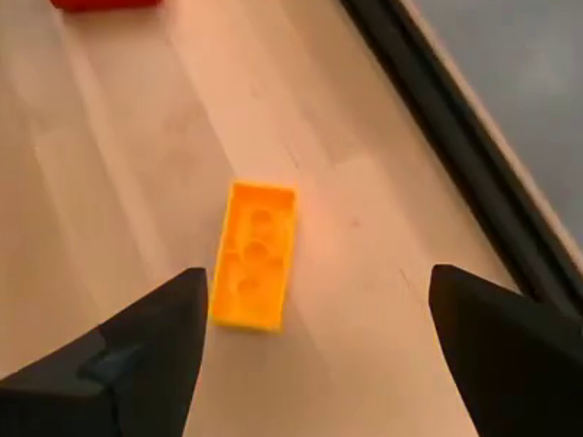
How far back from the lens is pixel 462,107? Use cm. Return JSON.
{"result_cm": 24.4}
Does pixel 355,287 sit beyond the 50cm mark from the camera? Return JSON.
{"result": false}
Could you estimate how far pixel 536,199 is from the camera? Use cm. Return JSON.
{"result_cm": 23.0}
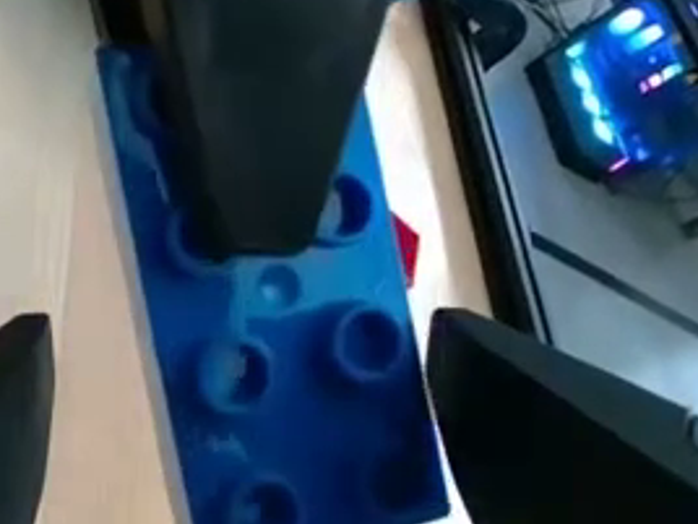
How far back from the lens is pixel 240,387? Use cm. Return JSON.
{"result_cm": 9.7}
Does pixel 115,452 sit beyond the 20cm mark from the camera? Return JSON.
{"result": true}
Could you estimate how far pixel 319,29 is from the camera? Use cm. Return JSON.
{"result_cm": 8.8}
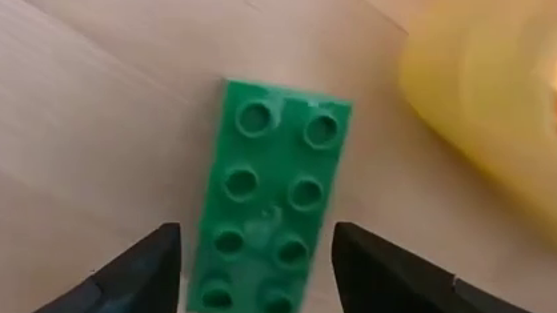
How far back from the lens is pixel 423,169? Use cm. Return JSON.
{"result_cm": 13.9}
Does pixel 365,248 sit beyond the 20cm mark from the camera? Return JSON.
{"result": false}
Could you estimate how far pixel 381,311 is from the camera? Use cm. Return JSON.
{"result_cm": 9.0}
